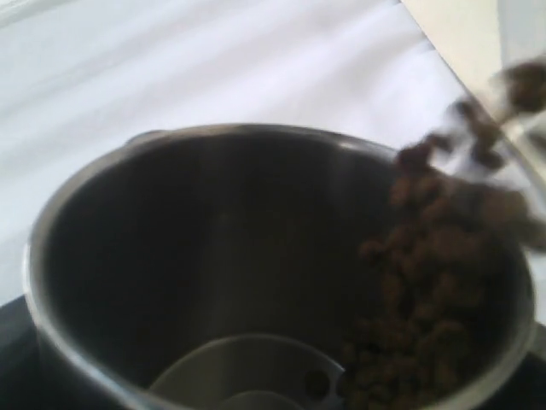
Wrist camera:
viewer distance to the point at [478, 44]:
45.3 centimeters
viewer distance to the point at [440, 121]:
50.8 centimeters
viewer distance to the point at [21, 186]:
60.4 centimeters
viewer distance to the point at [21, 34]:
75.0 centimeters
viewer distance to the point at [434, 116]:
51.3 centimeters
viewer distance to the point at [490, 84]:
46.0 centimeters
